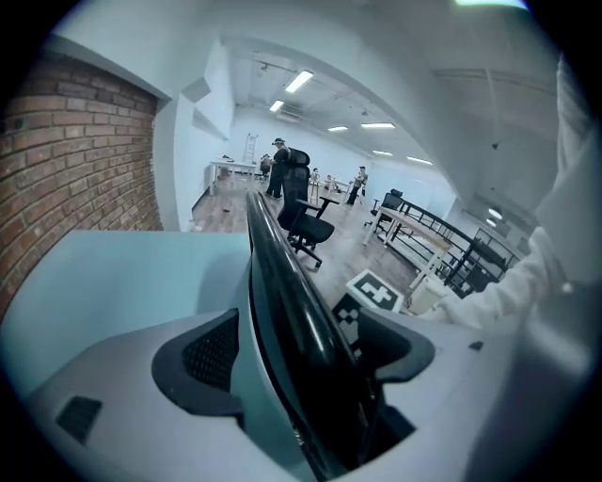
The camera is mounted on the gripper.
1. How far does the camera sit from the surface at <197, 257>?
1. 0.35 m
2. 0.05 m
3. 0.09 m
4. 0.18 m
1.
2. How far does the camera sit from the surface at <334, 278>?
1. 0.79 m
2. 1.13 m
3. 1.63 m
3.
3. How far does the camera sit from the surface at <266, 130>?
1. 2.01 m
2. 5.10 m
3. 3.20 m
2.
